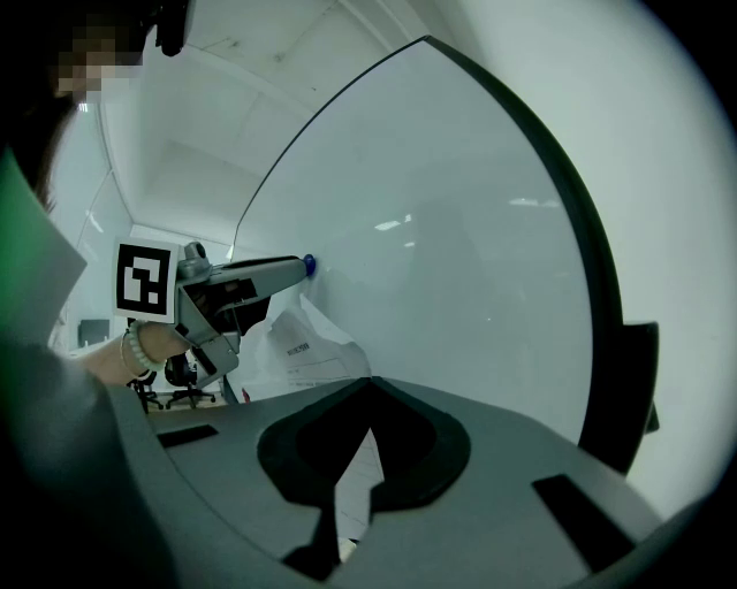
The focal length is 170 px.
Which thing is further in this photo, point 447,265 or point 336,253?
point 336,253

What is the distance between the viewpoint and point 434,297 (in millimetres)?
112

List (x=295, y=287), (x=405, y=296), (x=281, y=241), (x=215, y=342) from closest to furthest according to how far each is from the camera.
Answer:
1. (x=405, y=296)
2. (x=215, y=342)
3. (x=295, y=287)
4. (x=281, y=241)

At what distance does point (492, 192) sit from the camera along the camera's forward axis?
93mm

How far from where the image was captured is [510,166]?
8.4 centimetres

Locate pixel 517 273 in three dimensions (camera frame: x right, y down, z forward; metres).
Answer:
(0.083, -0.011, 0.081)

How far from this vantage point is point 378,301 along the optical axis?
140 millimetres

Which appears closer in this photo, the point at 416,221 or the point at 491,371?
the point at 491,371

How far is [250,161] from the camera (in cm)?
222.0

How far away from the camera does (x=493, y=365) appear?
0.272ft

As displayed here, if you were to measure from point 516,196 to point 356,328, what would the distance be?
155 millimetres

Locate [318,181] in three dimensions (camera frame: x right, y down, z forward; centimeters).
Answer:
(-8.5, -18.2, 24.8)

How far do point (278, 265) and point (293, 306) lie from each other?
0.08 metres

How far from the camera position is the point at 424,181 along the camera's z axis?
0.418 feet

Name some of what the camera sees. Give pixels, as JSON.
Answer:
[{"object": "paper", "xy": [302, 345]}]

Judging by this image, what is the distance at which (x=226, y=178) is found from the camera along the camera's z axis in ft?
7.13

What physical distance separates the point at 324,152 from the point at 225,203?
11.191 ft

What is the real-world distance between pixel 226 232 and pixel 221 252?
1.337 feet
